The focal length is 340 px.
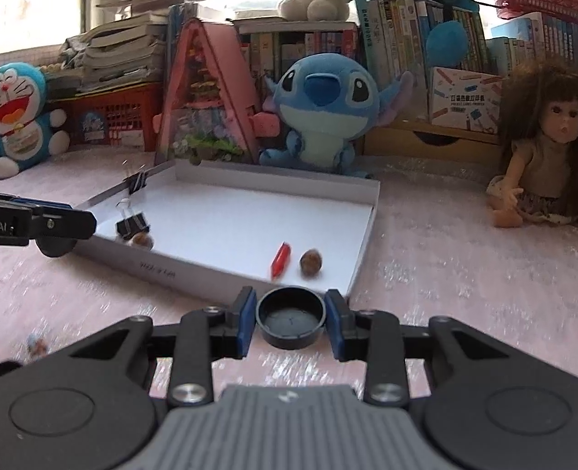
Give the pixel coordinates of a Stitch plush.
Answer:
(326, 111)

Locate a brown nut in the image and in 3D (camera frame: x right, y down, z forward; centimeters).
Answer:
(311,262), at (1.9, 2.3, 28.8)

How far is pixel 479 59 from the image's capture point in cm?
46.3

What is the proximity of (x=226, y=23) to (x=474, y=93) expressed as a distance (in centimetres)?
41.5

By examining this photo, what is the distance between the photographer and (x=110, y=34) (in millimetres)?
520

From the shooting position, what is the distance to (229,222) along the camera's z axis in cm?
37.5

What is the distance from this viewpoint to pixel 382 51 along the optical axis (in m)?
0.51

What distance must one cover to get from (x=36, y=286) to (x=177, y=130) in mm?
341

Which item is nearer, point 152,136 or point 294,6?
point 294,6

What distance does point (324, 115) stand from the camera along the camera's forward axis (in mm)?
423

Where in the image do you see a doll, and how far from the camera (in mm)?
(554, 147), 349 mm

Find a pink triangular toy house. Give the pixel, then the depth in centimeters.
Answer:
(207,101), 47.9 centimeters

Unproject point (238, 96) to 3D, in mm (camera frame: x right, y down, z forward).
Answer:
(-75, -206, 472)

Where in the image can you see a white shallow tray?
(362,238)

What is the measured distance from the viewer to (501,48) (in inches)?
16.45

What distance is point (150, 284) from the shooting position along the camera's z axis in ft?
0.89

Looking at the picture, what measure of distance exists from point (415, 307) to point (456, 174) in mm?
313

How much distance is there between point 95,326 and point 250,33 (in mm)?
529

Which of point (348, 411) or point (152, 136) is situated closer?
point (348, 411)

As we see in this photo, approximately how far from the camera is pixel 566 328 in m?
0.21

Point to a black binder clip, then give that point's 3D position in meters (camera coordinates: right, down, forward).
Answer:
(132, 225), at (-0.168, -0.009, 0.337)

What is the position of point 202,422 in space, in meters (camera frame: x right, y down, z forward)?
(-0.015, 0.032, 0.050)

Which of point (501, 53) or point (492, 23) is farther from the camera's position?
point (492, 23)
